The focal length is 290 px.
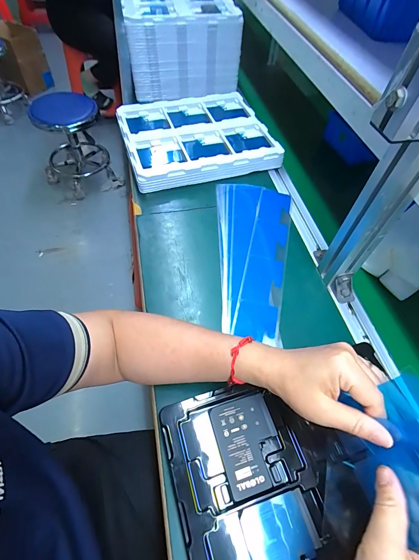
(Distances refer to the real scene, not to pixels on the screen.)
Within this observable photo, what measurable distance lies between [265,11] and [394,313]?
2.115 ft

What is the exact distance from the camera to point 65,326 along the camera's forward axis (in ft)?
1.02

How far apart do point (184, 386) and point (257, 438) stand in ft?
0.34

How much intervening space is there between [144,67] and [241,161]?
1.210 feet

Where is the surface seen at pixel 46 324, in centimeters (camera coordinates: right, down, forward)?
(-17.2, 4.7, 30.4)

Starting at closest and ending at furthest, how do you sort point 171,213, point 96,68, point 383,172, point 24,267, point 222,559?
1. point 222,559
2. point 383,172
3. point 171,213
4. point 24,267
5. point 96,68

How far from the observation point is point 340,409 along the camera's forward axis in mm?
251

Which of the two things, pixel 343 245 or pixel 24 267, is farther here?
pixel 24 267

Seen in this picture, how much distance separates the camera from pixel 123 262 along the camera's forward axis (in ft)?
4.52

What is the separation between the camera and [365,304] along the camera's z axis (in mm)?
501

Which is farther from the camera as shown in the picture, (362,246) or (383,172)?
(362,246)

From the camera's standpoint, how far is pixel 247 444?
31.5cm

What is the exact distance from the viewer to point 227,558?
0.877 feet

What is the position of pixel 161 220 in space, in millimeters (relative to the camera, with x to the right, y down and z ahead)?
(-91, -113, 547)

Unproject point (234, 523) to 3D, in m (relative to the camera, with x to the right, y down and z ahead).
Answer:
(0.025, 0.237, 0.280)

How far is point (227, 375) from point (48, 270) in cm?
134.4

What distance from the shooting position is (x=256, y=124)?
0.66 meters

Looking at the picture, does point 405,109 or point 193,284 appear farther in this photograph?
point 193,284

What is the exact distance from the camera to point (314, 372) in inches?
10.17

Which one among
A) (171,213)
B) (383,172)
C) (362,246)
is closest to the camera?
(383,172)

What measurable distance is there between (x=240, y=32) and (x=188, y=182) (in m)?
0.38

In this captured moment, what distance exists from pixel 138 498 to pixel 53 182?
1.73 meters

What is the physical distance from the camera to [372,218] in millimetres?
360
